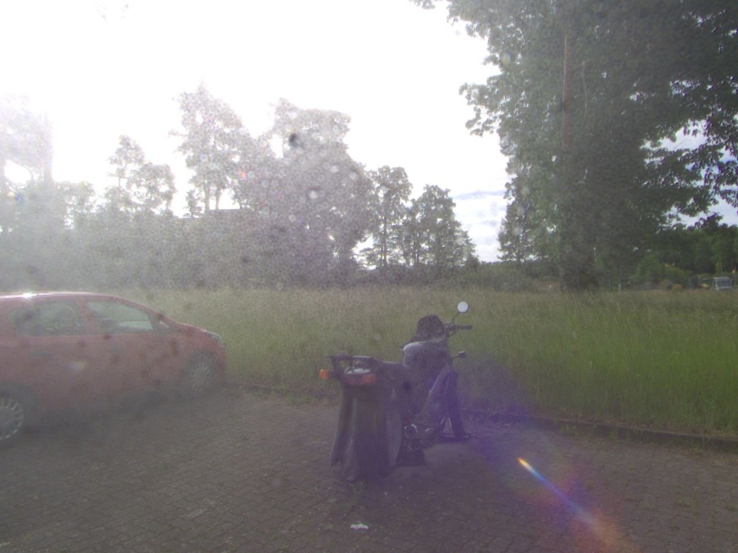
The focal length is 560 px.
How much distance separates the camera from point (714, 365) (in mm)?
6148

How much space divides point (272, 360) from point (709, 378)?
5637 mm

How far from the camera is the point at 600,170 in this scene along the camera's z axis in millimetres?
19151

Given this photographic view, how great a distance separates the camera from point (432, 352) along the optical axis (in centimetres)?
484

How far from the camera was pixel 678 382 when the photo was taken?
583cm

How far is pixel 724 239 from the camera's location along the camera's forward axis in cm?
2586

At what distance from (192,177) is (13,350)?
5520 centimetres

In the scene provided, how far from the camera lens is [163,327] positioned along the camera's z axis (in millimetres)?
6792

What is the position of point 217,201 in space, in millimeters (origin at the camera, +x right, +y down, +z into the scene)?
(-15290, -7229, 56176)

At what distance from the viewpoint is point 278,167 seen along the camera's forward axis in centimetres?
5796

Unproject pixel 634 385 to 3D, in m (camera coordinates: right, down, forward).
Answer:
(2.89, 1.14, 6.16)

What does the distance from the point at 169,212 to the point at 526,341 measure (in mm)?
72985

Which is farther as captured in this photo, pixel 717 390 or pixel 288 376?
pixel 288 376

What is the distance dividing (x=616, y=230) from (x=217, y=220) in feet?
146

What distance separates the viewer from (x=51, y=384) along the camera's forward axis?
5.77 m

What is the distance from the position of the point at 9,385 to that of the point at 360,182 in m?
49.5

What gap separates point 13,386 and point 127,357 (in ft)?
4.26

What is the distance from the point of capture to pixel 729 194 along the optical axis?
996 inches

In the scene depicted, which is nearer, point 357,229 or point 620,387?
point 620,387

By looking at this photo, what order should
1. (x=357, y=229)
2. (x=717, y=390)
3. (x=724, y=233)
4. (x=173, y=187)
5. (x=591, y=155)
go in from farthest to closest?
(x=173, y=187) → (x=357, y=229) → (x=724, y=233) → (x=591, y=155) → (x=717, y=390)

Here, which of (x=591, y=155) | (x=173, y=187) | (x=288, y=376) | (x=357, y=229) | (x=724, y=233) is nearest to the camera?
(x=288, y=376)

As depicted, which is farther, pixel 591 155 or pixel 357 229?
pixel 357 229

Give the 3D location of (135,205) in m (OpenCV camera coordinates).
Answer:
(-31.53, -9.27, 75.02)
